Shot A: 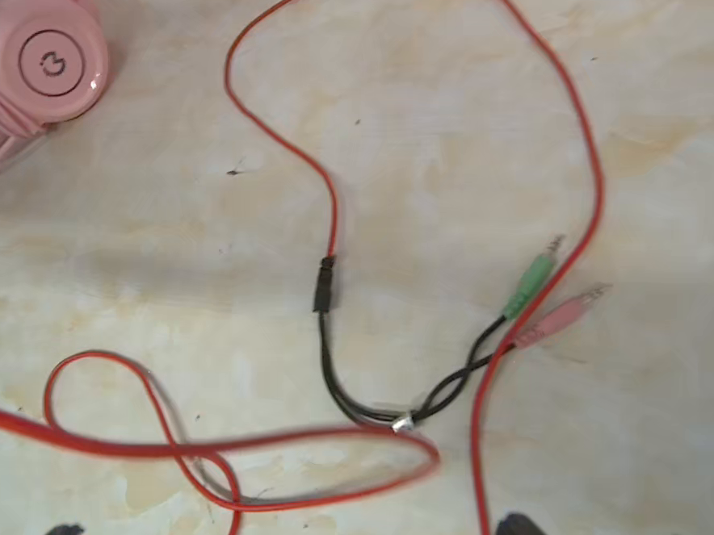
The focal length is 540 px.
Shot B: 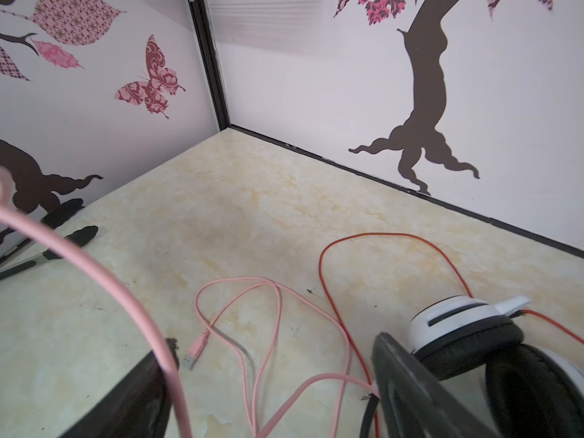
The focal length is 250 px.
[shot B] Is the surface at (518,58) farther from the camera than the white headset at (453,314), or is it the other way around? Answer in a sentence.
Of the surface at (518,58) and the white headset at (453,314), the one with the larger depth is the surface at (518,58).
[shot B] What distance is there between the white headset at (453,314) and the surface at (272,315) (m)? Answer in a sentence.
The distance from the white headset at (453,314) to the surface at (272,315) is 0.215 m.
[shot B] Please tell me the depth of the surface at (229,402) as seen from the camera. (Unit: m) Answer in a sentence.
Measured from the camera, the surface at (229,402) is 0.289 m away.
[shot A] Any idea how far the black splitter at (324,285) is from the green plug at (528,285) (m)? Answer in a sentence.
In the real scene, the black splitter at (324,285) and the green plug at (528,285) are separated by 0.104 m, point to point.
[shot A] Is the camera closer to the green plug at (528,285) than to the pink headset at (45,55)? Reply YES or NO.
YES
